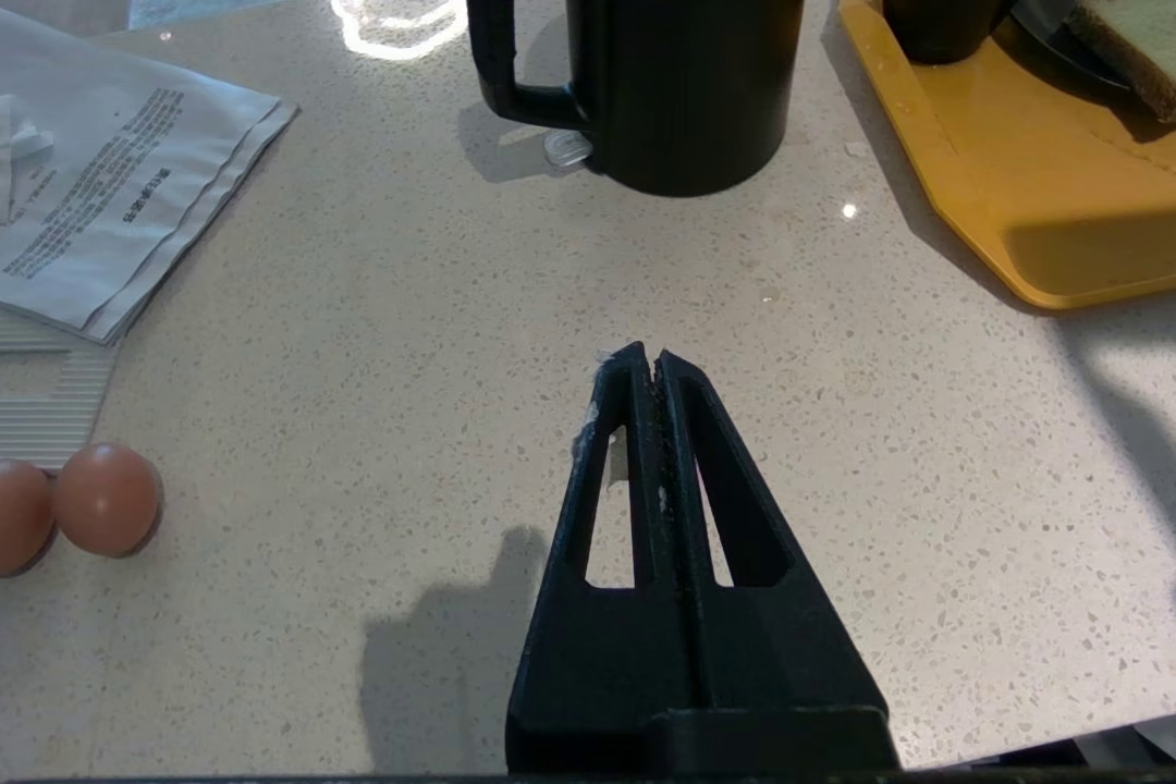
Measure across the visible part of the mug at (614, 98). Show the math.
True size ~ 17.3 cm
Endpoints: (484, 98), (788, 98)
Size in pixels = 788 - 484 = 304 px
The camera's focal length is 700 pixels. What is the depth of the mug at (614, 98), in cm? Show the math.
Distance from the camera = focal length * true size / size in pixels = 700 * 17.3 / 304 = 39.8 cm
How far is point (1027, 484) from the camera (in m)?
0.352
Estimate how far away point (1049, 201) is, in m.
0.424
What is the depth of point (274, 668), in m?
0.343
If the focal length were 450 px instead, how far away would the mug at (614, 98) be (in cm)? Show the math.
Distance from the camera = focal length * true size / size in pixels = 450 * 17.3 / 304 = 25.6 cm
